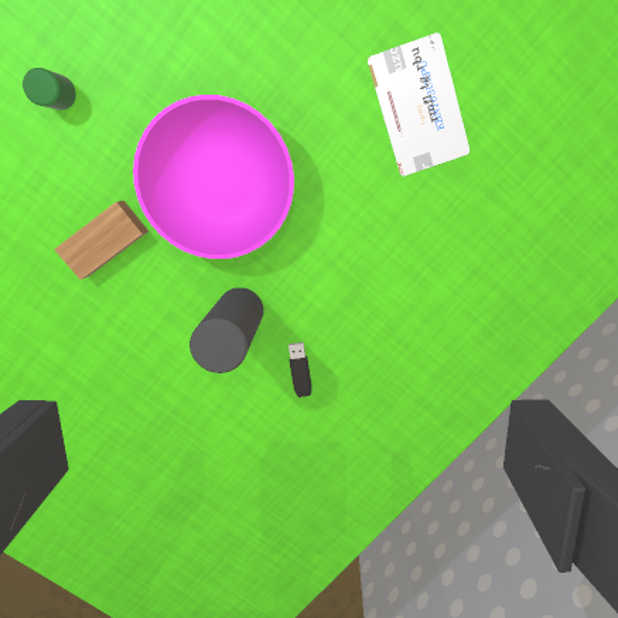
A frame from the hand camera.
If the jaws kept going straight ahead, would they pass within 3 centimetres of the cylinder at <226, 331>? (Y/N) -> N
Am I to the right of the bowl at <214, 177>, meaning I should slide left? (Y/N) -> Y
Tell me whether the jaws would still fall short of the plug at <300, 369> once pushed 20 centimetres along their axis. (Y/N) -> Y
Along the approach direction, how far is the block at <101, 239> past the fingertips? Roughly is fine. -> The block at <101, 239> is 0.27 metres ahead.
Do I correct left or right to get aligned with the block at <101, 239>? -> Confirmed: left.
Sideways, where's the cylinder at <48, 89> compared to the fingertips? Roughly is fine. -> Maybe 0.18 metres left.
